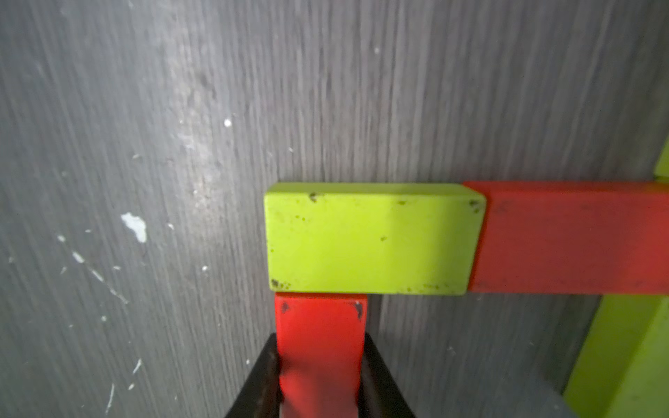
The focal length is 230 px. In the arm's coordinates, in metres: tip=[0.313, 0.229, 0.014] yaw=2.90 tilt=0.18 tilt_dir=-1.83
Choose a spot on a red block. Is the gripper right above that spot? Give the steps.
Red block: at (321, 336)
Where the gripper would land: (323, 344)
Gap right in the picture ≈ -0.001 m
Gap up in the picture ≈ 0.019 m
Picture right, in the arm's axes = (cos(yaw), sin(yaw)) = (cos(2.90), sin(2.90)) = (-0.971, 0.239)
Picture up, in the arm's axes = (-sin(yaw), cos(yaw)) = (-0.239, -0.971)
Move = gap right × picture right + gap up × picture up = -0.001 × (-0.971, 0.239) + 0.019 × (-0.239, -0.971) = (-0.004, -0.019) m
Goal = tip + move = (0.313, 0.229) + (-0.004, -0.019) = (0.309, 0.210) m
Distance to move = √((-0.004)² + (-0.019)²) = 0.019 m
Lined up (within 0.02 m)? 0.019 < 0.02, so yes
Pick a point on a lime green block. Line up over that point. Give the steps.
Lime green block: at (373, 239)
Where the gripper would land: (323, 344)
Gap right in the picture ≈ 0.012 m
Gap up in the picture ≈ 0.050 m
Picture right, in the arm's axes = (cos(yaw), sin(yaw)) = (cos(2.90), sin(2.90)) = (-0.971, 0.239)
Picture up, in the arm's axes = (-sin(yaw), cos(yaw)) = (-0.239, -0.971)
Move = gap right × picture right + gap up × picture up = 0.012 × (-0.971, 0.239) + 0.050 × (-0.239, -0.971) = (-0.024, -0.046) m
Goal = tip + move = (0.313, 0.229) + (-0.024, -0.046) = (0.289, 0.183) m
Distance to move = √((-0.024)² + (-0.046)²) = 0.052 m
Lined up to begin with (within 0.02 m)? 0.052 ≥ 0.02, so no
